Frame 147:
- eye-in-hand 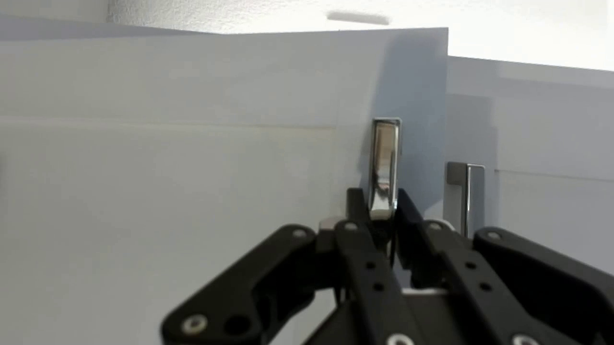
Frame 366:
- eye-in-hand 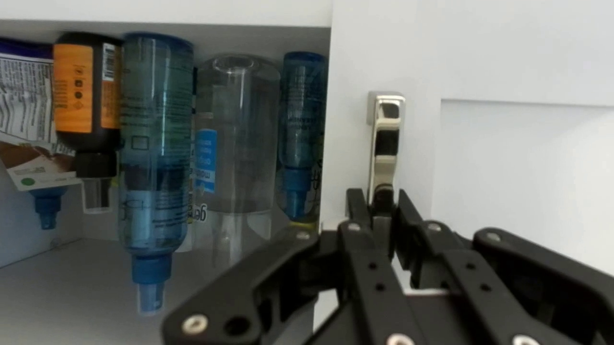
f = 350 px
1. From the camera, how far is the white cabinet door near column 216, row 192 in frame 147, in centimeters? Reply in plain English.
Somewhere near 25.6 cm.
